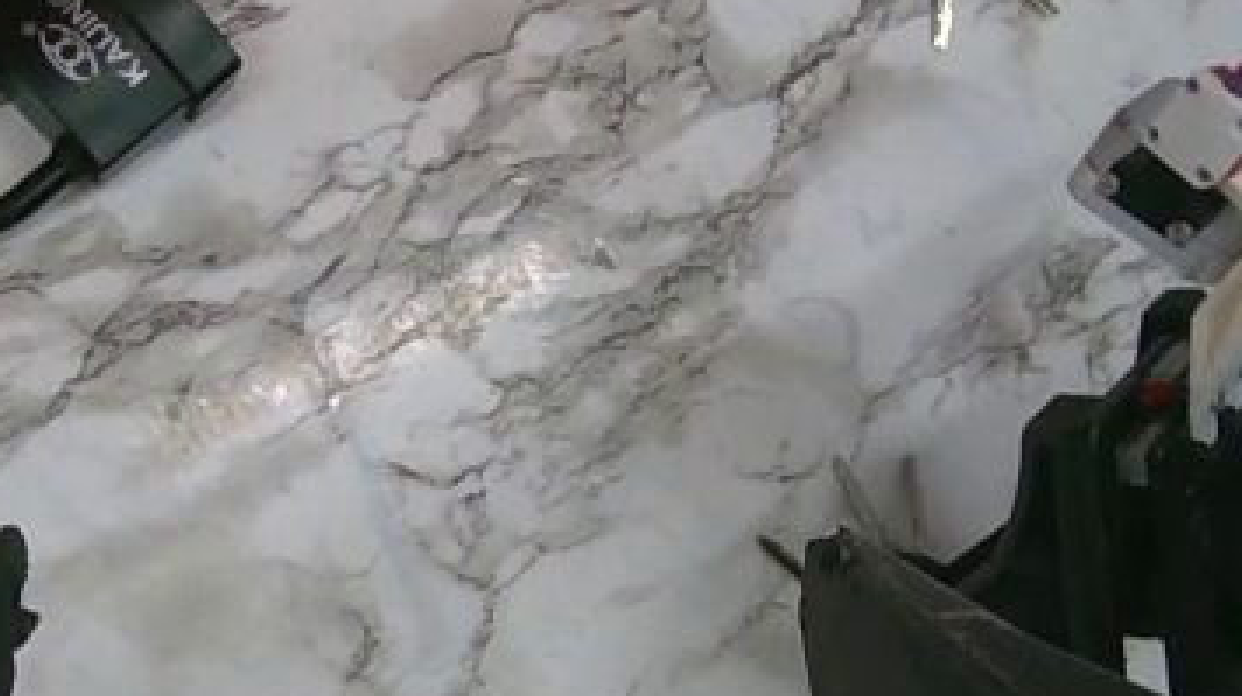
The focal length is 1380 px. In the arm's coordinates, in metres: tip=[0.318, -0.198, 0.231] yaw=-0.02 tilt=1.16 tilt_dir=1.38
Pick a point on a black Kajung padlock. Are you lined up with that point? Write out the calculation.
Black Kajung padlock: at (89, 36)
Where the gripper would land, going straight down: (138, 669)
Offset right in the image ~ -0.026 m
Offset up in the image ~ 0.153 m
Image right, in the arm's axes = (cos(yaw), sin(yaw)) = (cos(-0.02), sin(-0.02)) = (1.000, -0.020)
Image up, in the arm's axes = (-sin(yaw), cos(yaw)) = (0.020, 1.000)
Move = offset right * image right + offset up * image up = -0.026 * (1.000, -0.020) + 0.153 * (0.020, 1.000) = (-0.023, 0.154) m
New position = tip + move = (0.318, -0.198) + (-0.023, 0.154) = (0.295, -0.044) m
Distance to move = sqrt((-0.023)**2 + 0.154**2) = 0.156 m
Lined up (within 0.02 m)? 0.156 >= 0.02, so no
